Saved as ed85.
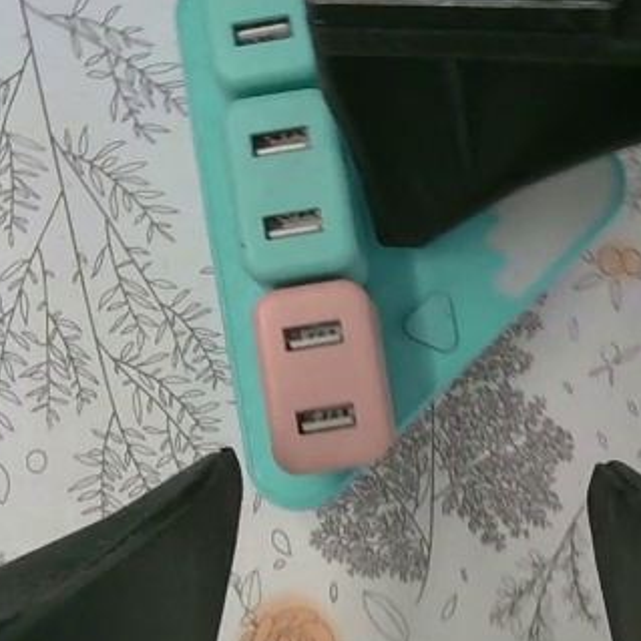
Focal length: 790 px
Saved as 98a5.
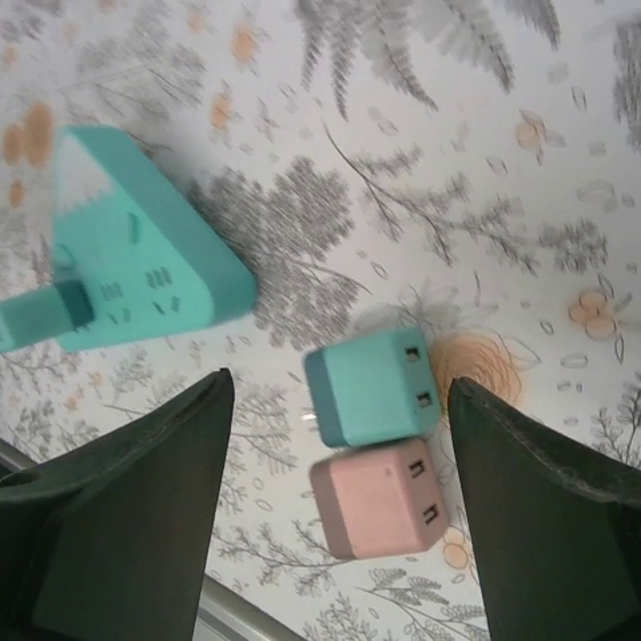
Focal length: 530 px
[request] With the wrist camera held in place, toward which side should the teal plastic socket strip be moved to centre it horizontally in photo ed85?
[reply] Left
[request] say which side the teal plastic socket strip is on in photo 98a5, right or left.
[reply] Left
